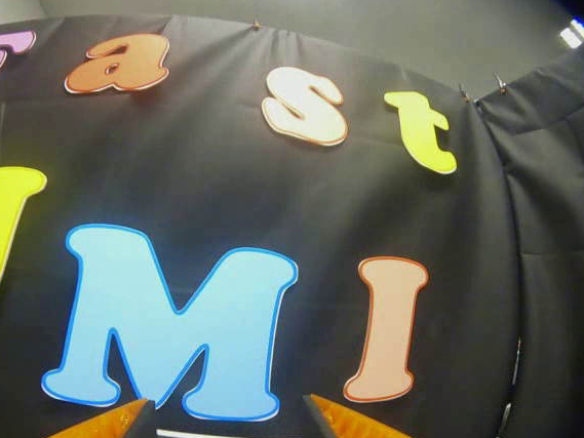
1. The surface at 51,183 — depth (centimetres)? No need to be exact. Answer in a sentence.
Along the camera's viewing axis, the surface at 51,183 is 42 cm out.
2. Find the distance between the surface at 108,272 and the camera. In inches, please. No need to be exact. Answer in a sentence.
The surface at 108,272 sits 16 in from the camera.
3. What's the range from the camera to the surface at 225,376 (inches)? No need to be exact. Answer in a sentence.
Seen from the camera, the surface at 225,376 lies at a depth of 16 in.
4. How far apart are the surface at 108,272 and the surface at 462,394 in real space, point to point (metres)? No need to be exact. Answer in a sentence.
The actual distance between the surface at 108,272 and the surface at 462,394 is close to 0.74 m.
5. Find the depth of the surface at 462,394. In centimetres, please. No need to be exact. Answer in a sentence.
The range from the camera to the surface at 462,394 is 54 cm.
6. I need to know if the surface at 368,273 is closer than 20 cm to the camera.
no
